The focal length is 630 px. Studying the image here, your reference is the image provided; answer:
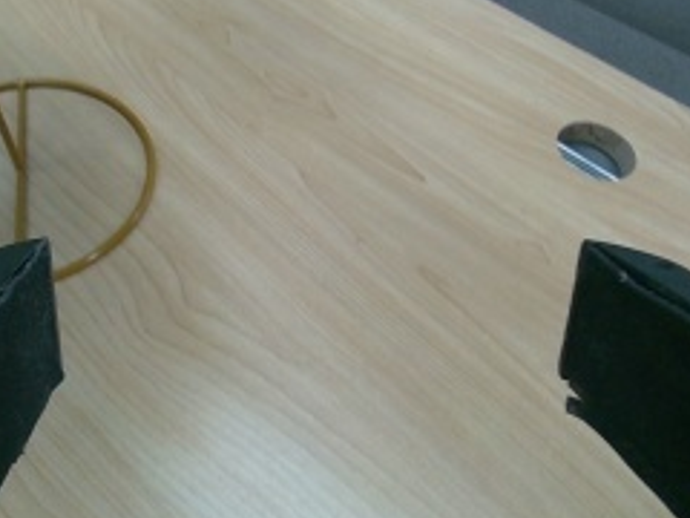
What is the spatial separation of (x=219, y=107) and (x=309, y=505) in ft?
0.802

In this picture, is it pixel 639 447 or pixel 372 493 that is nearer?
pixel 639 447

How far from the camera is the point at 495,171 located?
39.9 cm

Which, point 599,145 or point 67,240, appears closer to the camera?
point 67,240

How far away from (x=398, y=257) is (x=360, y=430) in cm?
10.0

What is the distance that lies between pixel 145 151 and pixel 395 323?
7.06 inches

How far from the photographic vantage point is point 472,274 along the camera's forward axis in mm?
355

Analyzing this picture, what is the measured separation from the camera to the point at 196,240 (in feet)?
1.109

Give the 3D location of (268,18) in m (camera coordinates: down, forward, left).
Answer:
(-0.177, 0.450, 0.056)

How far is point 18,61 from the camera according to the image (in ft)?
1.279

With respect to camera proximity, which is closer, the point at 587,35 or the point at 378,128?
the point at 378,128

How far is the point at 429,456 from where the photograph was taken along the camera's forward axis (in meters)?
0.298

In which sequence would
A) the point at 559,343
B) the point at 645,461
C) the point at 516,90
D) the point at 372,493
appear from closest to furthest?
the point at 645,461 < the point at 372,493 < the point at 559,343 < the point at 516,90

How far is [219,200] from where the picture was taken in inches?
13.97

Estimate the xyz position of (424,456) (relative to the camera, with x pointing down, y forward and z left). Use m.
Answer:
(0.090, 0.297, -0.035)

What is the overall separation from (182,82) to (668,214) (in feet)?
1.021

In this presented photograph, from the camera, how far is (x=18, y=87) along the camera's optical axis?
37.7 cm

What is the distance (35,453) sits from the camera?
26.5cm

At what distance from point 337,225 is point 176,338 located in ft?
0.365

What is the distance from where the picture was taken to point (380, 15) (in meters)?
0.469

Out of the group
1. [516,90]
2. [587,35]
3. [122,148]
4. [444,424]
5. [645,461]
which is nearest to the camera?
[645,461]

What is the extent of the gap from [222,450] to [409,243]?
15.3 centimetres

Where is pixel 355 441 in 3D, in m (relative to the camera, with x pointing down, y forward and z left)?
(0.084, 0.294, -0.004)
